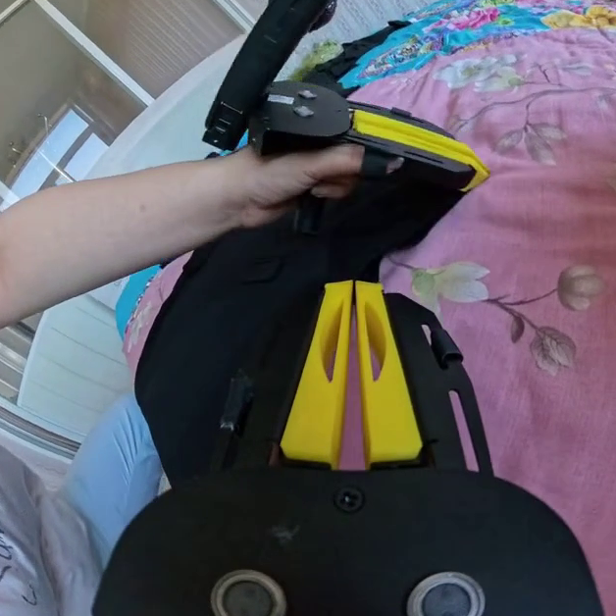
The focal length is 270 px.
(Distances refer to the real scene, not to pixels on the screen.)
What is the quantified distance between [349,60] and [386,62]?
34.0 cm

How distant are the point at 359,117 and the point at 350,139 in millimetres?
27

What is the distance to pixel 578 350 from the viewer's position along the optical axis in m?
0.098

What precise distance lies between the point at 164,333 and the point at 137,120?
1323mm

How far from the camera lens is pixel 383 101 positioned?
1.292 feet

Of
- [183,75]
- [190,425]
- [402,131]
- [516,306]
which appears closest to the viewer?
[516,306]

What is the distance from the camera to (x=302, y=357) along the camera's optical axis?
0.086m

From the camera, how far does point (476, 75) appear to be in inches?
9.92

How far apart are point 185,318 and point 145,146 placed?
124.9cm

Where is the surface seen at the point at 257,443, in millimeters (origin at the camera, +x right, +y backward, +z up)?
(-13, -64, -33)

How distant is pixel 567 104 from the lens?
139 mm

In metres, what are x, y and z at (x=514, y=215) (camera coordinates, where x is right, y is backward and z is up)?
(0.152, -0.159, 0.067)

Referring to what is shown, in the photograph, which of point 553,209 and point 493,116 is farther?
point 493,116

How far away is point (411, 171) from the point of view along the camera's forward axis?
16.6 centimetres

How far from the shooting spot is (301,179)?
174 mm

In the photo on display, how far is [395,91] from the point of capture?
1.259ft

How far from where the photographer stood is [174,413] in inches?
14.51

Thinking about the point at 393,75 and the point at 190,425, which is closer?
the point at 190,425

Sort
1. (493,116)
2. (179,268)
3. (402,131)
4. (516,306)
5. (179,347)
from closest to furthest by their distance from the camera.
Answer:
1. (516,306)
2. (402,131)
3. (493,116)
4. (179,347)
5. (179,268)

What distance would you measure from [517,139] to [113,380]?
1.893m

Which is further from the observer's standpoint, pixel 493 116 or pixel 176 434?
pixel 176 434

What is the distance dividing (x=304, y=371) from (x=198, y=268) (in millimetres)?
522

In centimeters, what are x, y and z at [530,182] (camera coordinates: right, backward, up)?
(17.4, -15.7, 9.8)
